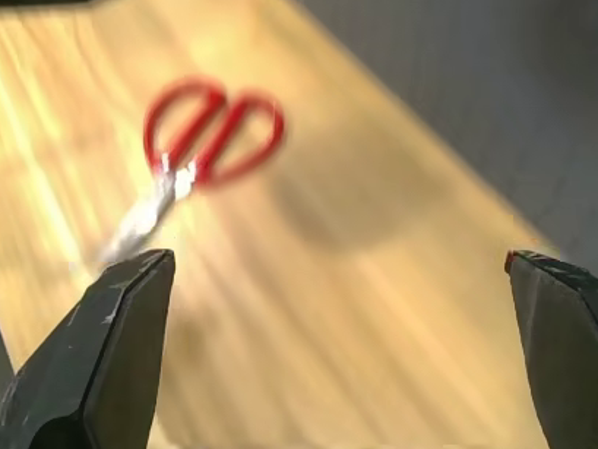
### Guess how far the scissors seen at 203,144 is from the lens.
38 centimeters.

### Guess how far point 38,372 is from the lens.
8 centimeters.

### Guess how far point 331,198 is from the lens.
36 centimeters.

